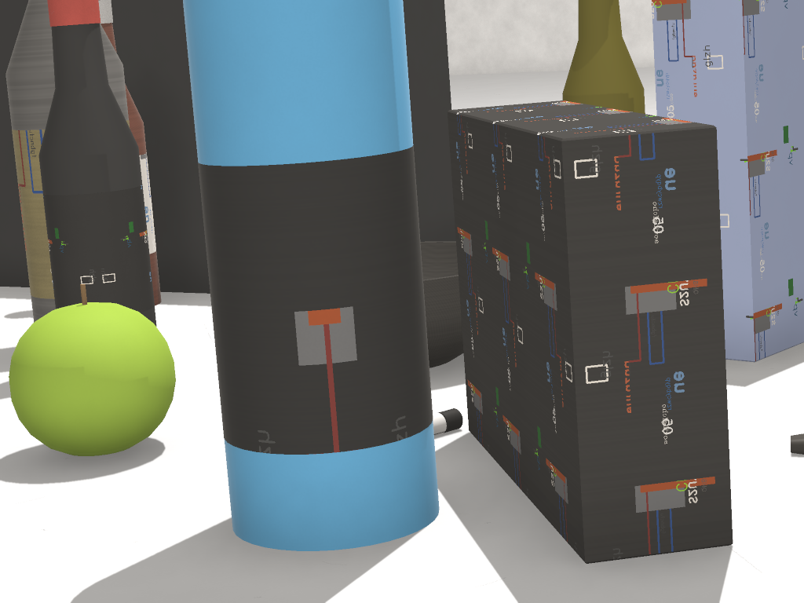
Relative to the camera, the box @ (597, 319) sits at a depth of 61.0 centimetres.
The picture puts the bottle @ (92, 174) at a depth of 98.4 centimetres.
From where the picture was taken, point (665, 172) is about 60.5 centimetres away.
In camera coordinates, point (539, 458) has a depth of 68.1 centimetres.
The picture puts point (18, 275) at a depth of 140.7 centimetres.
From the viewpoint of this photo, point (216, 317) is 67.4 centimetres away.
Point (169, 369) has a depth from the camera of 82.9 centimetres.
The picture puts point (334, 573) at a depth of 63.5 centimetres.
